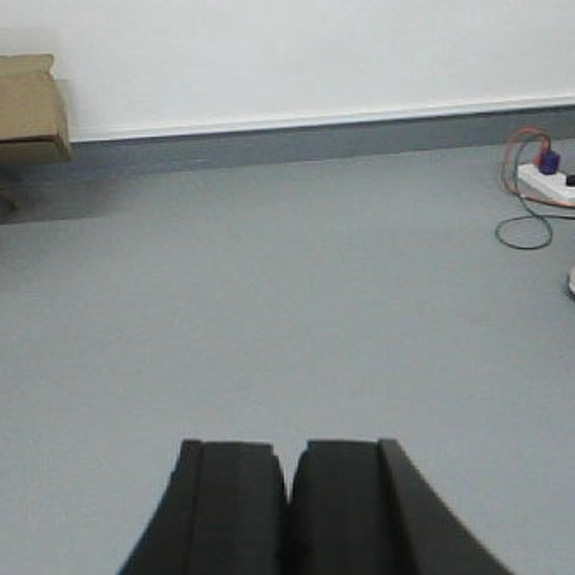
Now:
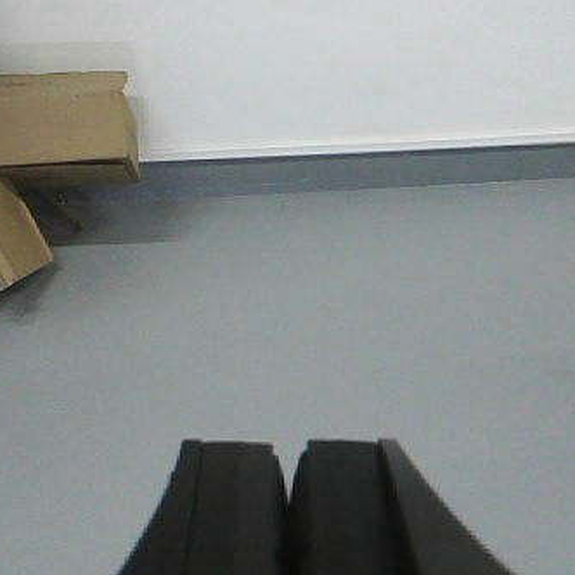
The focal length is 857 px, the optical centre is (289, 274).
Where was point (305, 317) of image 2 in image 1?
[234, 279]
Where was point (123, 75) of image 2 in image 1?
[50, 58]
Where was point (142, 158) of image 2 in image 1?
[73, 138]
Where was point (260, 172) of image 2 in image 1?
[188, 149]
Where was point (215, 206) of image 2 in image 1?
[146, 183]
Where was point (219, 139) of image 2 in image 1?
[146, 118]
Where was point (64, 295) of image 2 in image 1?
[2, 269]
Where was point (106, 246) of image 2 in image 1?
[41, 223]
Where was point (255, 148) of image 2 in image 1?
[182, 126]
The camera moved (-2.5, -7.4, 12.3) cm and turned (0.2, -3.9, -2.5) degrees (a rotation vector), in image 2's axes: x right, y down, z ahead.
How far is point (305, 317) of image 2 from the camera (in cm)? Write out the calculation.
In image 1: (234, 279)
Lens distortion: small
Without the rotation = (234, 279) rotated by (-0.2, 3.9, 2.5) degrees = (292, 281)
Parallax in y = 281 - 317 = -36 px
Pixels from centre = 281 - 274 = 7 px
Depth = (focal length * move down - pixels from centre * move ahead) / parallax = (857 * (-7.4) - 7 * 12.3) / (-36) = (-6341.8 - 86.1) / (-36) = -6427.9 / (-36) = 178.6 cm
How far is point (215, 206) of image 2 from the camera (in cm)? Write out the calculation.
In image 1: (146, 183)
Lens distortion: small
Without the rotation = (146, 183) rotated by (-0.2, 3.9, 2.5) degrees = (209, 182)
Parallax in y = 182 - 206 = -24 px
Pixels from centre = 182 - 274 = -92 px
Depth = (focal length * move down - pixels from centre * move ahead) / parallax = (857 * (-7.4) - (-92) * 12.3) / (-24) = (-6341.8 - (-1131.6)) / (-24) = -5210.2 / (-24) = 217.1 cm
